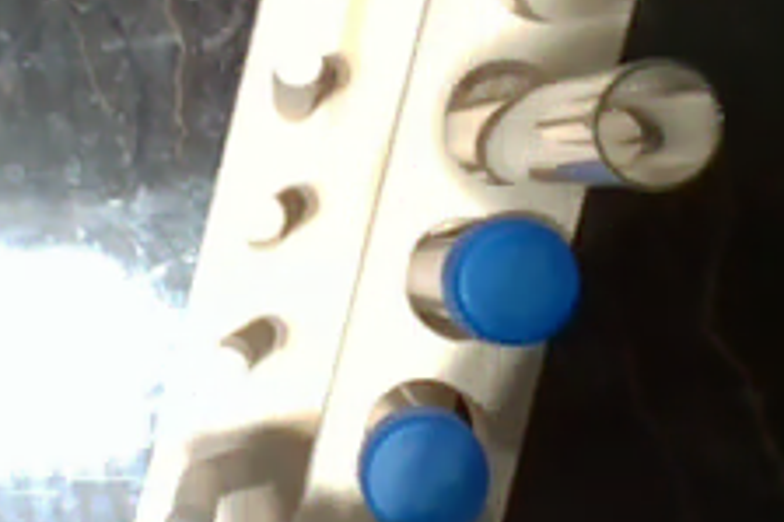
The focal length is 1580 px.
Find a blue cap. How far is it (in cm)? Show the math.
Location: (509, 271)
Endpoints: (442, 282), (579, 282)
Span in pixels = 579 − 442 = 137 px
Real span ≈ 2.1 cm
Depth = focal length × real span ÷ span in pixels = 1580 × 2.1 ÷ 137 = 24.2 cm
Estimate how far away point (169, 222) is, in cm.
36.2
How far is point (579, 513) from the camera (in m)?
0.363
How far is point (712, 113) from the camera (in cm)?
19.3
